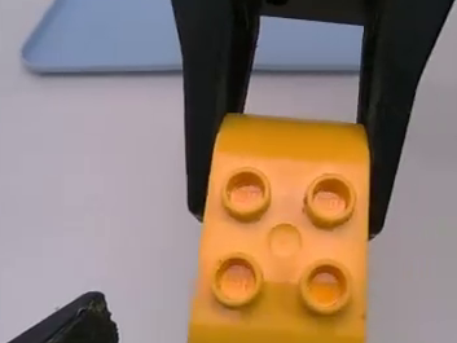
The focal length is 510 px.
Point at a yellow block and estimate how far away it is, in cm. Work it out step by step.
Location: (278, 313)
Edges: (200, 261), (365, 274)
Size in pixels = √((365 - 200)² + (274 - 261)²) = 166 px
Real size ≈ 3.0 cm
Distance from the camera = focal length × real size / size in pixels = 510 × 3.0 / 166 = 9.2 cm
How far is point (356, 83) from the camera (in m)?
0.474
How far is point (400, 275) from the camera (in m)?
0.337
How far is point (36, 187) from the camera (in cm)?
39.8
